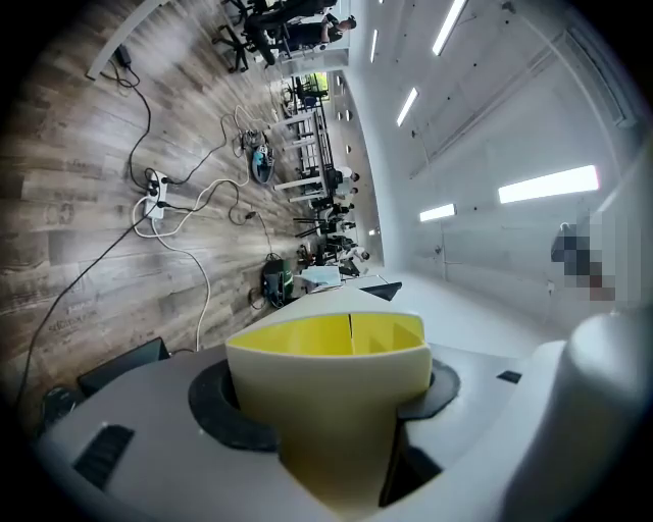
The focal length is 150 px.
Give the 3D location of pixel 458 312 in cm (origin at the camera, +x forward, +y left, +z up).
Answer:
(199.3, -214.7, -86.7)

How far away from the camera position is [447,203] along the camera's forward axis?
3.036 metres

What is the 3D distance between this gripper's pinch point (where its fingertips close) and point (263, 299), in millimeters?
1491

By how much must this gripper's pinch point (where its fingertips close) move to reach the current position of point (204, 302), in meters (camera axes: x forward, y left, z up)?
(0.631, 0.715, -0.195)

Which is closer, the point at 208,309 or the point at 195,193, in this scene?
the point at 195,193

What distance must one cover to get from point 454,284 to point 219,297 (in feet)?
12.953

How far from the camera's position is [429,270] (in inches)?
150.63

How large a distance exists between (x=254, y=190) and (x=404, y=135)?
5.143m

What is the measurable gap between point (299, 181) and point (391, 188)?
10.990 feet

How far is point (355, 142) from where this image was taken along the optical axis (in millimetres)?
4208

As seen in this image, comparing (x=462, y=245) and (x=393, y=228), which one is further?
(x=393, y=228)

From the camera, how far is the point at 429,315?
6.910 feet

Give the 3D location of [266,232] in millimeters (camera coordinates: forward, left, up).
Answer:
(1570, 638, 283)

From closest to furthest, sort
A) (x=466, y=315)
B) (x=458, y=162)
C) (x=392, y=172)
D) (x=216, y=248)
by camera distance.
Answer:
1. (x=216, y=248)
2. (x=466, y=315)
3. (x=458, y=162)
4. (x=392, y=172)

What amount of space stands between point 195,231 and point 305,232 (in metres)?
2.183

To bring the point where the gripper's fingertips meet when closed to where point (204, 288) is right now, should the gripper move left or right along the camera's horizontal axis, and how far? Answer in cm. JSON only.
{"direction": "left", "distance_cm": 71.8}

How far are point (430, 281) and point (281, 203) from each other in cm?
392.0

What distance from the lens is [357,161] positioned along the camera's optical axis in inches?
170.97

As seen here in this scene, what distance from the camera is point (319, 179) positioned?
6.564ft

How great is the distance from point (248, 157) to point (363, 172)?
4.142 meters

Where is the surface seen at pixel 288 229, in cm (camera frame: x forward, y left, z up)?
(221.7, 56.8, 43.8)

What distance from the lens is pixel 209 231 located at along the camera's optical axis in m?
0.809

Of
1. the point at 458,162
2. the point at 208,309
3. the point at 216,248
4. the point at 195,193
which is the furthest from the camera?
the point at 458,162

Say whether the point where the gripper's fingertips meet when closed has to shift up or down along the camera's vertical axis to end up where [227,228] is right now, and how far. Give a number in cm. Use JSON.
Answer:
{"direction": "up", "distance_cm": 26.9}

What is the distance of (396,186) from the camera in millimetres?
4163

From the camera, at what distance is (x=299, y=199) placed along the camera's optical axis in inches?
101.55

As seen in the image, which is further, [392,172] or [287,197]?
[392,172]
